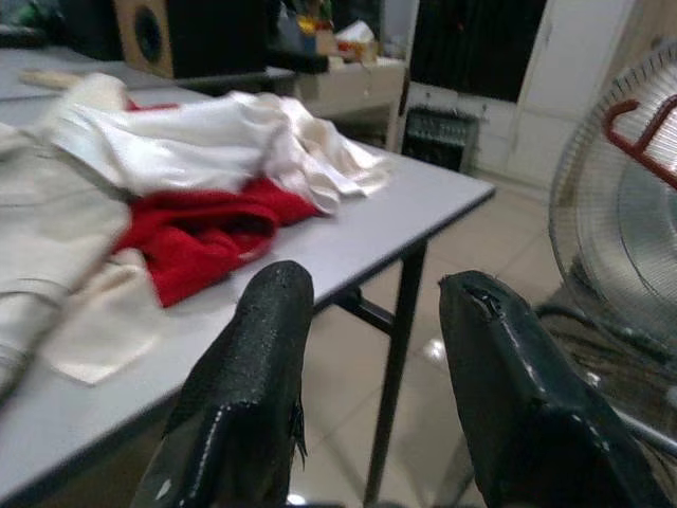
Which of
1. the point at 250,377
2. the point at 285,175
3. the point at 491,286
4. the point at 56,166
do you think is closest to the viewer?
the point at 250,377

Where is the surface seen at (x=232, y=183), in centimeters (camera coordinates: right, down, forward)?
(-8.7, -5.5, 33.9)

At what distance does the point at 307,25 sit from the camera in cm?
117.3

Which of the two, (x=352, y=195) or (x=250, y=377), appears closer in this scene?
(x=250, y=377)

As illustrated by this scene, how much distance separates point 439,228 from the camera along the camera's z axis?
0.433 metres

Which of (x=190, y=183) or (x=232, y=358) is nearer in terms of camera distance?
(x=232, y=358)

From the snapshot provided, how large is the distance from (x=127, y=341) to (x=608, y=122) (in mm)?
607

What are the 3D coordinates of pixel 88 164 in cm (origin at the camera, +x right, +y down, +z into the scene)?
(-17.0, -6.0, 28.6)

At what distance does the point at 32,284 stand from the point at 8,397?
60 mm

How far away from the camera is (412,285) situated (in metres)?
0.599

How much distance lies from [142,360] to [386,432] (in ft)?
2.001

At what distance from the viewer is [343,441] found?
980 millimetres

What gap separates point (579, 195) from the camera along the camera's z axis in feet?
1.935

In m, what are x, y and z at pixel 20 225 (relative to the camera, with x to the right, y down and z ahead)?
(-0.209, -0.018, 0.278)

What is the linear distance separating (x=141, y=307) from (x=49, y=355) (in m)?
0.051

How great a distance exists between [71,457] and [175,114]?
235 millimetres

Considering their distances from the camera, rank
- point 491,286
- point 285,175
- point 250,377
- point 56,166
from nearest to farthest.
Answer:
point 250,377 → point 491,286 → point 56,166 → point 285,175

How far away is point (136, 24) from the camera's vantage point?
37.00 inches

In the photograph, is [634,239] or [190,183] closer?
[190,183]

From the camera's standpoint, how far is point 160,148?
310mm

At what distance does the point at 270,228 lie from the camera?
0.337 metres

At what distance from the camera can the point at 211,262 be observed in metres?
0.287

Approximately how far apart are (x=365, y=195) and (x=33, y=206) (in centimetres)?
29.4
